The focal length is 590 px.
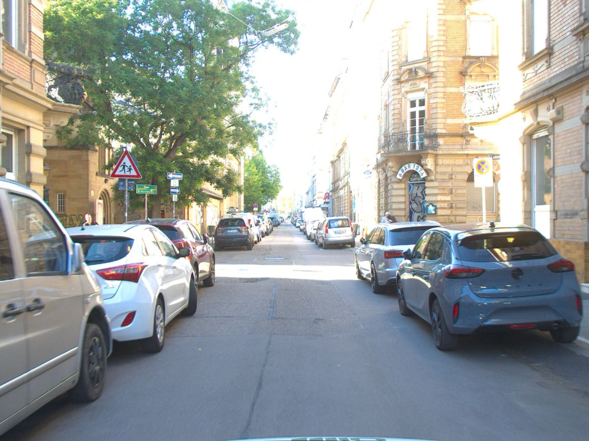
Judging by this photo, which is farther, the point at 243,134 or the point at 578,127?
the point at 243,134

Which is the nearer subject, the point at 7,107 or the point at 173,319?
the point at 173,319

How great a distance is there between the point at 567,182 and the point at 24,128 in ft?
40.6

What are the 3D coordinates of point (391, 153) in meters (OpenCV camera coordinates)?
(4.94, -3.27, 30.27)

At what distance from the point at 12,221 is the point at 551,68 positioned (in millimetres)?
12186

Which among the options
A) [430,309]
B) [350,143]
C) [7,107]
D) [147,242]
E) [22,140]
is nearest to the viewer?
[147,242]

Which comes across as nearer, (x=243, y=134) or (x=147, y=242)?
(x=147, y=242)

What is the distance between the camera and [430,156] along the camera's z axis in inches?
1149

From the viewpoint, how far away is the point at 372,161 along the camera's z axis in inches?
1584

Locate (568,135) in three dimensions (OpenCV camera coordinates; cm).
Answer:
(568, -168, 1221)

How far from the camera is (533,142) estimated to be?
13944 millimetres

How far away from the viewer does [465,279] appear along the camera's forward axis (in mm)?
6917

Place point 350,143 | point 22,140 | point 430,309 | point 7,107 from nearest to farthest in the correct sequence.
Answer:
point 430,309 < point 7,107 < point 22,140 < point 350,143

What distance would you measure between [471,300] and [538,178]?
8336 millimetres

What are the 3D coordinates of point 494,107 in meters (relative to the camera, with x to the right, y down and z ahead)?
(5.49, -2.95, 16.16)

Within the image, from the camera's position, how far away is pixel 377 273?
12336mm

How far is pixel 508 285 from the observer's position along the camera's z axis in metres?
6.74

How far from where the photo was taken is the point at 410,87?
30.5 m

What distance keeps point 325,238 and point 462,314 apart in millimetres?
24451

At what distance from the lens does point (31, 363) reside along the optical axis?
151 inches

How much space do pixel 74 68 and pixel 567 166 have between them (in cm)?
1232

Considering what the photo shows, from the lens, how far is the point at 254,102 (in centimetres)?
3657

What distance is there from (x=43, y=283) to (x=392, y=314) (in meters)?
6.51
